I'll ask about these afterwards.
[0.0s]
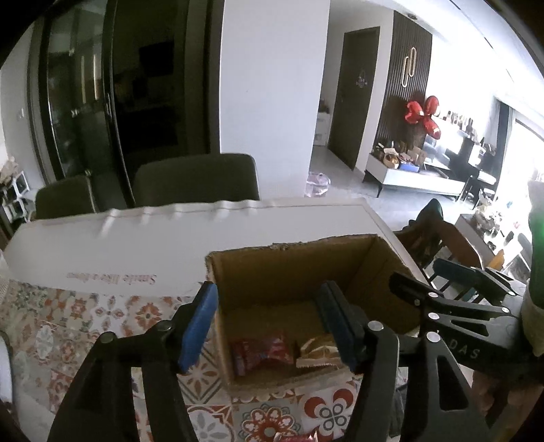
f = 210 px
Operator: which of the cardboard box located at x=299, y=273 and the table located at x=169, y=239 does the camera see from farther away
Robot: table
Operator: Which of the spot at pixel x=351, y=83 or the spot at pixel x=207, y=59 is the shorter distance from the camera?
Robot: spot at pixel x=207, y=59
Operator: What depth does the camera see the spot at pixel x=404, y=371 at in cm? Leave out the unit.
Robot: 23.2
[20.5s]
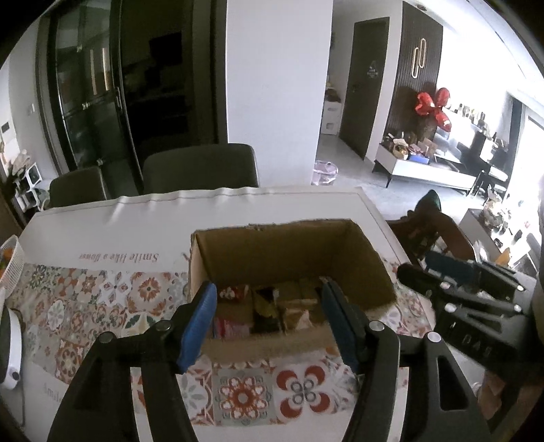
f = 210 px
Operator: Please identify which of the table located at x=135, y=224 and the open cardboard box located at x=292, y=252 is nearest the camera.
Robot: open cardboard box
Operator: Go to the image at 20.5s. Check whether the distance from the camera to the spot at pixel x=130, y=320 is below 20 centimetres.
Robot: No.
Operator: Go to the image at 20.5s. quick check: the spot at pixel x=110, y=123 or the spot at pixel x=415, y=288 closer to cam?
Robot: spot at pixel x=415, y=288
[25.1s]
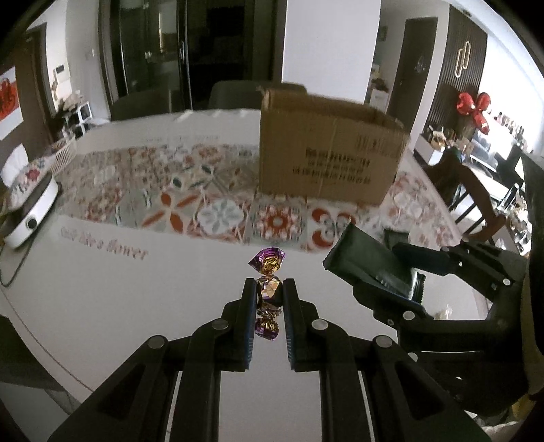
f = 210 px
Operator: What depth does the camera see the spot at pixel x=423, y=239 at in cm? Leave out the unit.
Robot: 31.3
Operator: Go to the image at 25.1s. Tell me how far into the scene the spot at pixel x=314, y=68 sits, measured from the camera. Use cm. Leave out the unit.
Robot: 110.1
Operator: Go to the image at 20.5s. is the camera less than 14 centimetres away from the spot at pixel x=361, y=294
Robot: No.
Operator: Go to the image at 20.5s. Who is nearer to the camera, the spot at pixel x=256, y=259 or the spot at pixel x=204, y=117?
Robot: spot at pixel x=256, y=259
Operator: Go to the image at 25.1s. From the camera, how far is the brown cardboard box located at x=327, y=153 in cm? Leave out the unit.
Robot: 29.0
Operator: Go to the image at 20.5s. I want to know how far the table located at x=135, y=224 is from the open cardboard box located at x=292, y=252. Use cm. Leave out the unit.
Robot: 43.3
